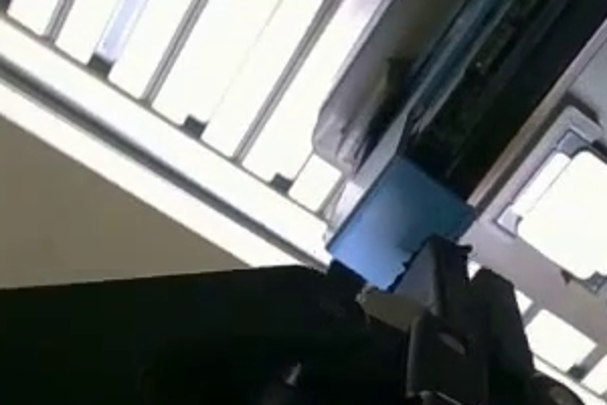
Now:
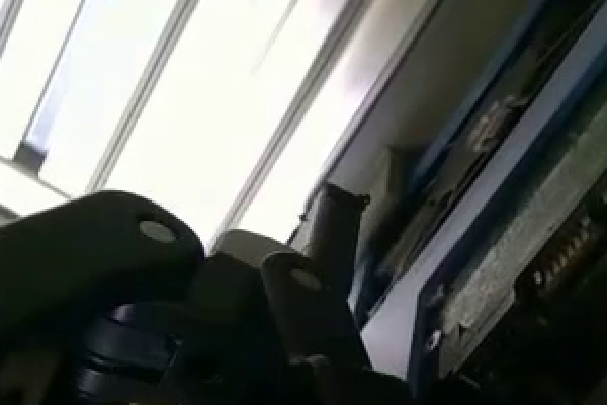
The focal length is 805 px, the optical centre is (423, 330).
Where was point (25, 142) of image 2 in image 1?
[96, 53]
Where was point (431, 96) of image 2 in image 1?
[422, 17]
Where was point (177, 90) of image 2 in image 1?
[221, 10]
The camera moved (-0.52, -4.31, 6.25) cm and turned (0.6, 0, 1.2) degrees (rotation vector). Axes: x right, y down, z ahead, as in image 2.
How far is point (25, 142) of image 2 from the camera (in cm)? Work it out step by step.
Same point in image 1: (96, 53)
Lens distortion: small
Corrected for the turn = (96, 53) rotated by (-0.6, 0, -1.2) degrees = (92, 69)
Disparity in y = 69 - 142 = -73 px
Pixels from centre = 69 - 330 = -261 px
Depth = (focal length * move down - pixels from centre * move ahead) / disparity = (805 * (-4.31) - (-261) * 6.25) / (-73) = (-3469.55 - (-1631.25)) / (-73) = -1838.3 / (-73) = 25.2 cm
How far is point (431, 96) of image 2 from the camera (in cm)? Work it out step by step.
Same point in image 1: (422, 17)
Lens distortion: small
Corrected for the turn = (422, 17) rotated by (-0.6, 0, -1.2) degrees = (416, 27)
Disparity in y = 27 - 96 = -69 px
Pixels from centre = 27 - 330 = -303 px
Depth = (focal length * move down - pixels from centre * move ahead) / disparity = (805 * (-4.31) - (-303) * 6.25) / (-69) = (-3469.55 - (-1893.75)) / (-69) = -1575.8 / (-69) = 22.8 cm
